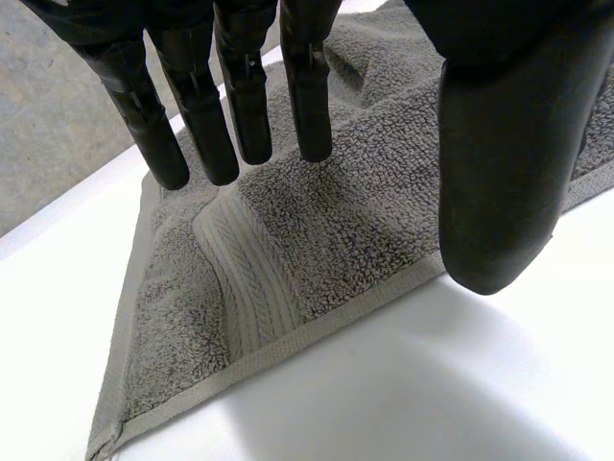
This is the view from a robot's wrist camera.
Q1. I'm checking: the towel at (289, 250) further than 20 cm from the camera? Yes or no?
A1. No

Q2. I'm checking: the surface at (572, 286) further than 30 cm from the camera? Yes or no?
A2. No

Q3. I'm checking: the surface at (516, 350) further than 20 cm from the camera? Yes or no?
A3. No

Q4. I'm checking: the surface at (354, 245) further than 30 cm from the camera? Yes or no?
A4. No

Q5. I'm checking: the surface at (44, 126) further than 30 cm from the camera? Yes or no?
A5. Yes

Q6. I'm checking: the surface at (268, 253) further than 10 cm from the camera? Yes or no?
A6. Yes

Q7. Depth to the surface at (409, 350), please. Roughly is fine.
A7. I'd say 12 cm.

